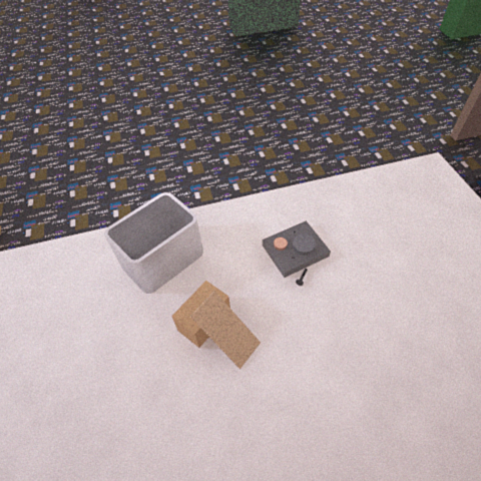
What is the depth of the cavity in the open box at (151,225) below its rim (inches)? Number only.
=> 3.6
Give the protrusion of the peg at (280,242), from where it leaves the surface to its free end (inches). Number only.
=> 0.3
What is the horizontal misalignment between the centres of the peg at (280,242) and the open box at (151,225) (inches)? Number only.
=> 8.4
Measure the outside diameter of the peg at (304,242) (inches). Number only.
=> 1.6
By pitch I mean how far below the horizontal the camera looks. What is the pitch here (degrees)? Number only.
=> 53
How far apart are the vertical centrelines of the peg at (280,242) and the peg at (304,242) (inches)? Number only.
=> 1.6
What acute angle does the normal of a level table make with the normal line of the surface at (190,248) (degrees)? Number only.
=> 90
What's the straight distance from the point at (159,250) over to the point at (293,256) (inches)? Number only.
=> 9.1
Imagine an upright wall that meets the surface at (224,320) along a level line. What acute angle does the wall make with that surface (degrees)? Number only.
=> 51
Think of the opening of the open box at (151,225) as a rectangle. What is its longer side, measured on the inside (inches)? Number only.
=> 4.8
